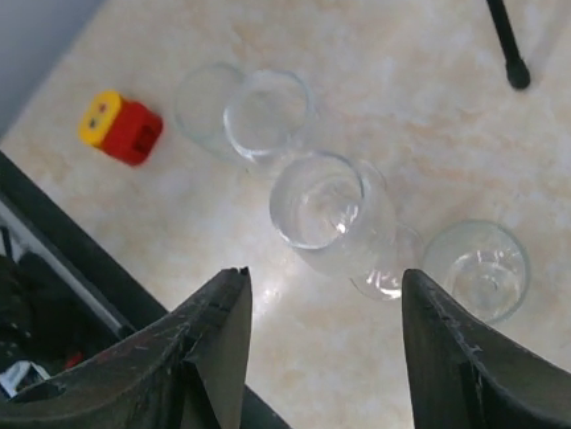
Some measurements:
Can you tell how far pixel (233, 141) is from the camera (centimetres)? 36 cm, roughly.
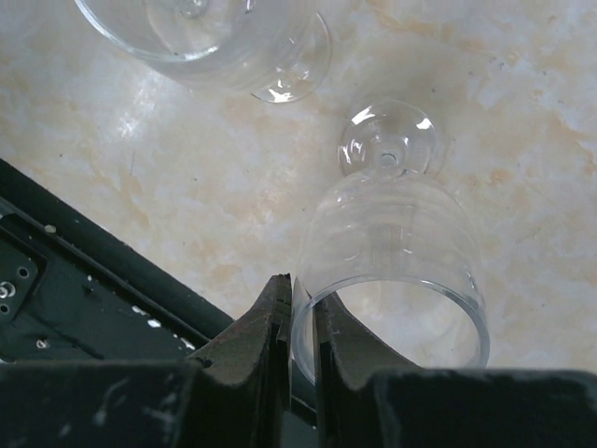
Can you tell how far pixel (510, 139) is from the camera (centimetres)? 27 cm, roughly.
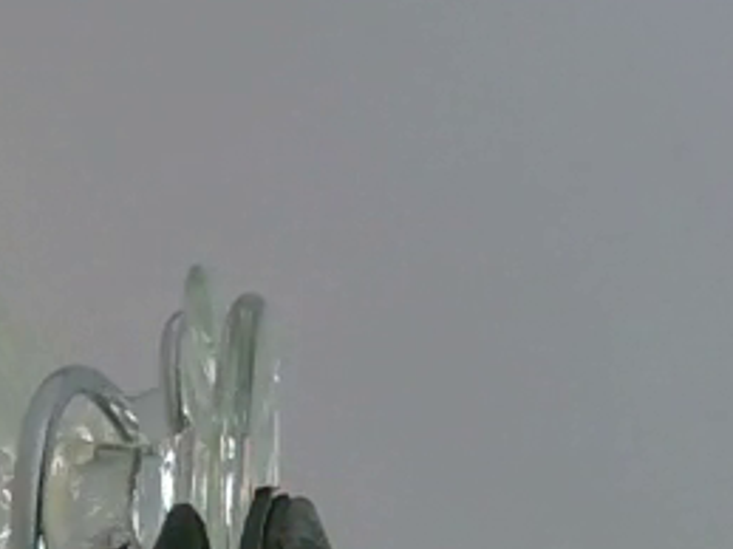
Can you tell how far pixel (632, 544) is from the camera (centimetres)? 69 cm, roughly.
